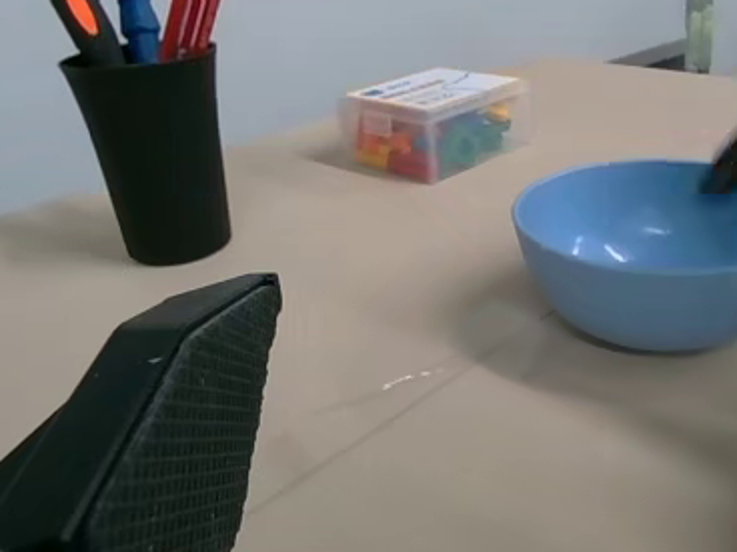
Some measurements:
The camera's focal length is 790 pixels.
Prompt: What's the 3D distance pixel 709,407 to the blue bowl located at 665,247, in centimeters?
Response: 12.0 cm.

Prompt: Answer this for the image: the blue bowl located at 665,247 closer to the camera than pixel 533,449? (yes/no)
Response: No.

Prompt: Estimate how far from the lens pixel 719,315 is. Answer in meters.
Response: 0.303 m.

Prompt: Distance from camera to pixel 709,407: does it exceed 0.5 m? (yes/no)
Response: No.

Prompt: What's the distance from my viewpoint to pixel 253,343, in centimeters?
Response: 9.5 cm.

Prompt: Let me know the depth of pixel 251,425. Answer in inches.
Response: 3.7 in.

